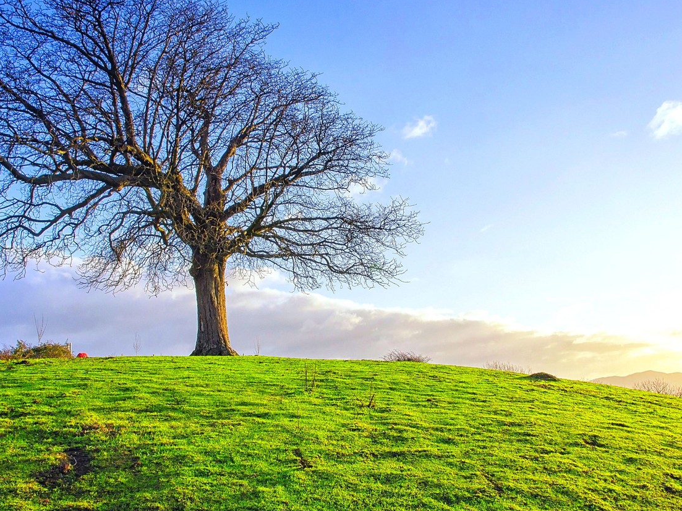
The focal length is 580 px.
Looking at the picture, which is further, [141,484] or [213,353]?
[213,353]

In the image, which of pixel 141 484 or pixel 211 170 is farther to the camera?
pixel 211 170

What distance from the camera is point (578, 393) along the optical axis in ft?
50.9

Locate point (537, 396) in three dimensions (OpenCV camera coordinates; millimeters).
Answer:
(4783, 3445, 14347)

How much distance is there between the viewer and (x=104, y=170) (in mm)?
18639

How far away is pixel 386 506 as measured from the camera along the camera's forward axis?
7121mm

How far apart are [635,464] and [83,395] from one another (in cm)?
1010

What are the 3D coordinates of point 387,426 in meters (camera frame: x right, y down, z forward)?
(0.82, 3.01, 10.32)

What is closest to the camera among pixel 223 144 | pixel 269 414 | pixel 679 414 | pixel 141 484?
pixel 141 484

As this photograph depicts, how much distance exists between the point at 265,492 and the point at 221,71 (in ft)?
51.8

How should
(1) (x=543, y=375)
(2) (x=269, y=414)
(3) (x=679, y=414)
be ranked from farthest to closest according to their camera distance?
(1) (x=543, y=375), (3) (x=679, y=414), (2) (x=269, y=414)

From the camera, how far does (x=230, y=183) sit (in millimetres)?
20721

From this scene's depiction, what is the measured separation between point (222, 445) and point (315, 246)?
12.8m

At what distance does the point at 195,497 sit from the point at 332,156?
52.5 feet

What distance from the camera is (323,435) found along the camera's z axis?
9536mm

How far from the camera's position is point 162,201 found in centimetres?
1799

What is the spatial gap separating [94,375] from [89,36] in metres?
10.6

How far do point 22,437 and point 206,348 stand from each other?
10519mm

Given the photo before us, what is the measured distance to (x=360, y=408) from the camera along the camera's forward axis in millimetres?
11538

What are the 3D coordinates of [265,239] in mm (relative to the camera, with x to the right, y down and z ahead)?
(-2776, -590, 21403)

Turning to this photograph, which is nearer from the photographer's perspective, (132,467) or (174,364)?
(132,467)

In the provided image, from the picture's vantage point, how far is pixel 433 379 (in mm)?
15534

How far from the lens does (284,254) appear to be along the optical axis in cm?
2129
